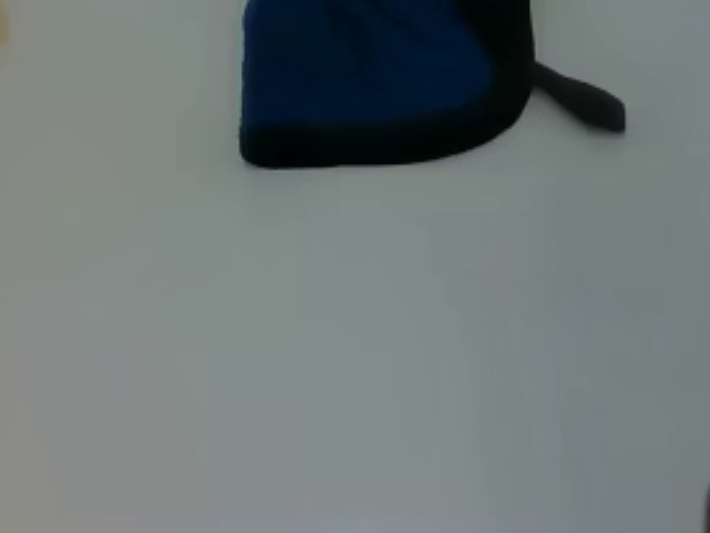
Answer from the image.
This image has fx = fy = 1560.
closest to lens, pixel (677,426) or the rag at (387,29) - pixel (677,426)
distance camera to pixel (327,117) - 0.557 m
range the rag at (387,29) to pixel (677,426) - 0.184 m
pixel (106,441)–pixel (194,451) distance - 0.029 m
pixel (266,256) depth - 0.536 m
